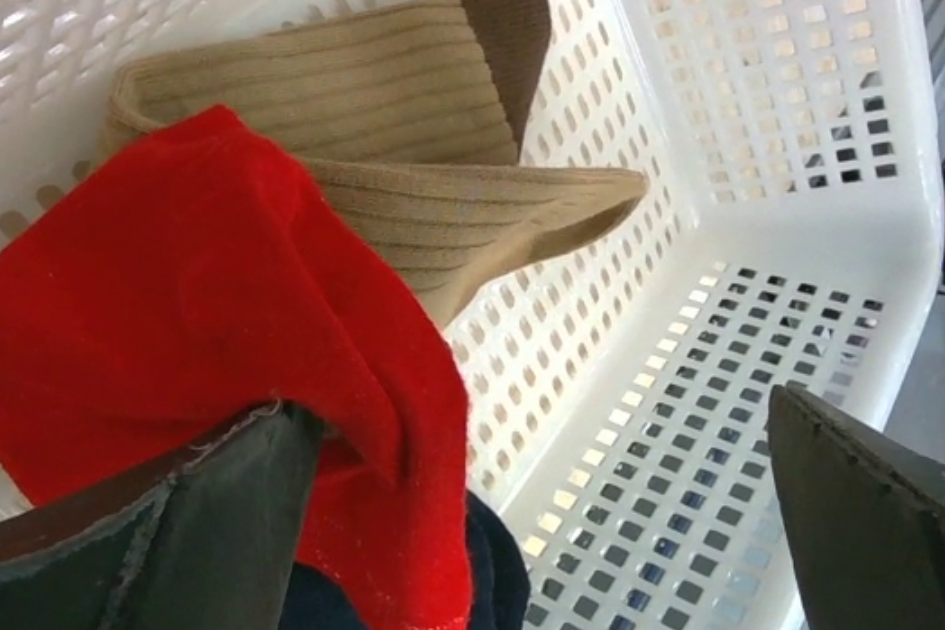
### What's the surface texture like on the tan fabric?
It's a ribbed knit with parallel lines running along it.

### The tan sock at pixel (377, 107) - right of the hand or not? Answer yes or no.
No

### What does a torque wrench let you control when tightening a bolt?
How much torque is applied

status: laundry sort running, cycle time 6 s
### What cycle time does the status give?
6 s

### Are my finger tips less than 1in off from the red sock at pixel (199, 305)? Answer yes or no.
No

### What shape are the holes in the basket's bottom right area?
Roughly square

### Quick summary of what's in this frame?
Two dark gripper fingers reach into a white plastic basket holding red, tan and dark fabric items.

